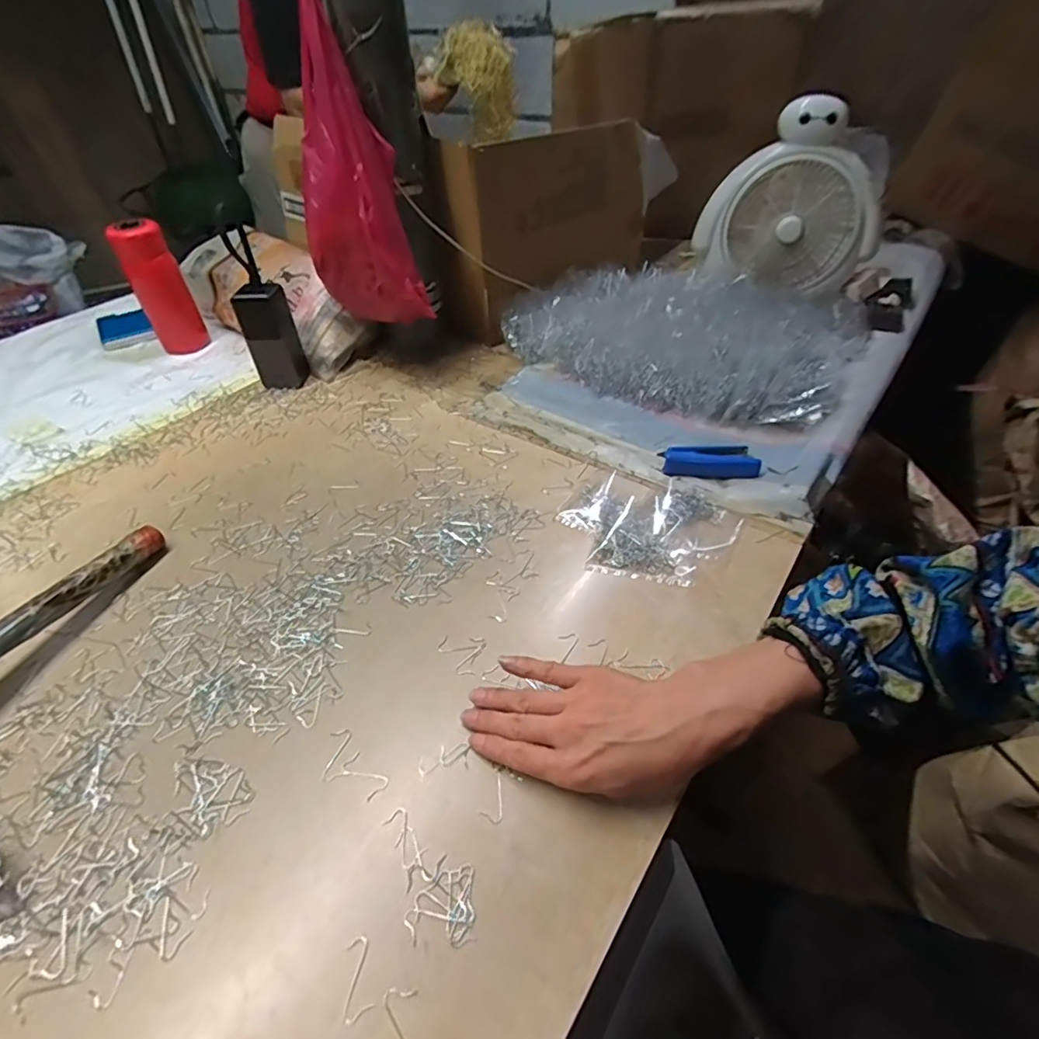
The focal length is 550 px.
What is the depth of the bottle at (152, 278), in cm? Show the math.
Opposite edges: (127, 221), (194, 353)
Real size ≈ 22.8 cm
Apparent size = √((194 − 127)² + (353 − 221)²) = 148 px
Depth = focal length × real size / apparent size = 550 × 22.8 / 148 = 84.7 cm
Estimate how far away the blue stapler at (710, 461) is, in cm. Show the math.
Opposite edges: (663, 463), (762, 463)
Real size ≈ 11.0 cm
Apparent size = 762 − 663 = 99 px
Depth = focal length × real size / apparent size = 550 × 11.0 / 99 = 61.1 cm
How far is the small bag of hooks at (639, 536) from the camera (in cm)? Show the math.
Opposite edges: (560, 510), (724, 550)
Real size ≈ 16.9 cm
Apparent size = √((724 − 560)² + (550 − 510)²) = 169 px
Depth = focal length × real size / apparent size = 550 × 16.9 / 169 = 55.0 cm
